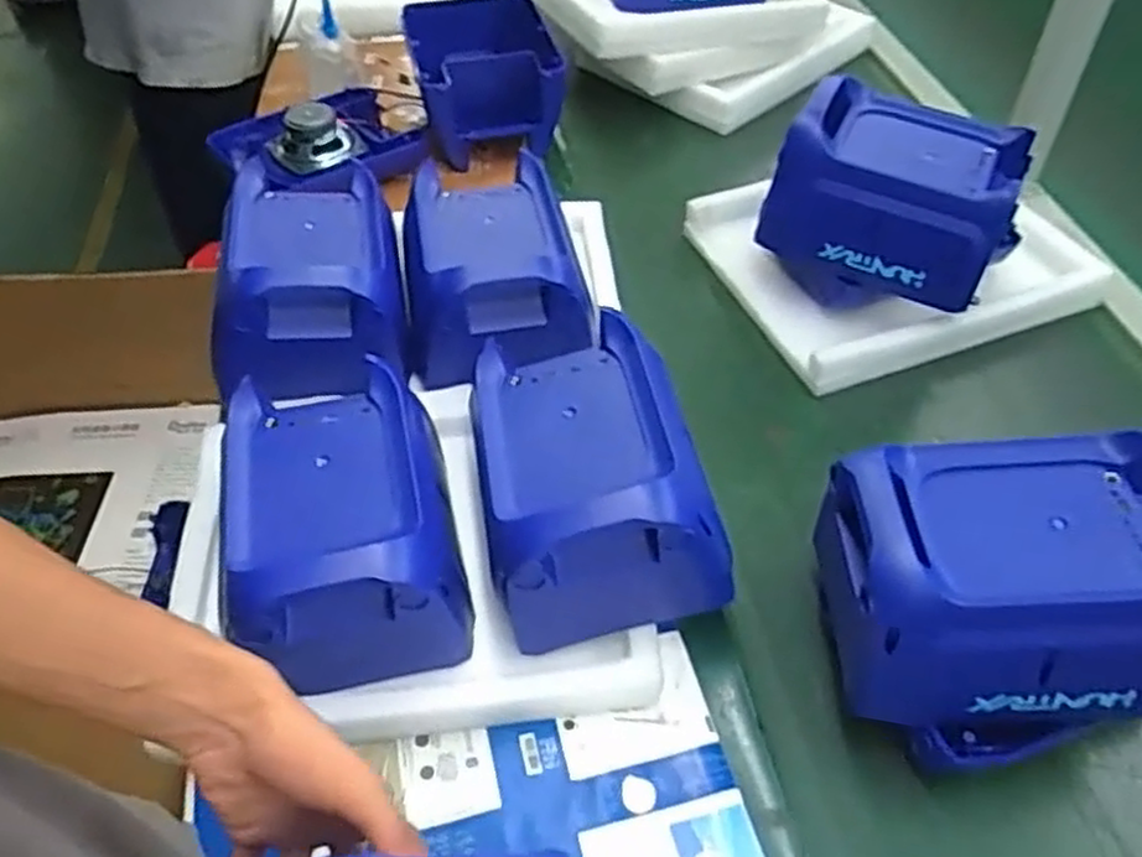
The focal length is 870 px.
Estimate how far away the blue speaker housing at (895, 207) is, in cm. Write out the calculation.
Edges: (774, 168), (1018, 240)
Physical span ≈ 24.9 cm
Span in pixels = √((1018 − 774)² + (240 − 168)²) = 254 px
Depth = focal length × physical span ÷ span in pixels = 870 × 24.9 ÷ 254 = 85.3 cm
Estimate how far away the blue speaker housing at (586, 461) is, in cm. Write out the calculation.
Edges: (600, 311), (684, 619)
Physical span ≈ 23.8 cm
Span in pixels = √((684 − 600)² + (619 − 311)²) = 319 px
Depth = focal length × physical span ÷ span in pixels = 870 × 23.8 ÷ 319 = 64.9 cm
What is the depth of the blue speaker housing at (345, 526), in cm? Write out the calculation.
Edges: (369, 356), (367, 684)
Physical span ≈ 24.1 cm
Span in pixels = √((369 − 367)² + (684 − 356)²) = 328 px
Depth = focal length × physical span ÷ span in pixels = 870 × 24.1 ÷ 328 = 63.9 cm
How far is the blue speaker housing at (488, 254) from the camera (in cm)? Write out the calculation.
Edges: (520, 149), (520, 366)
Physical span ≈ 20.6 cm
Span in pixels = 366 − 149 = 217 px
Depth = focal length × physical span ÷ span in pixels = 870 × 20.6 ÷ 217 = 82.6 cm
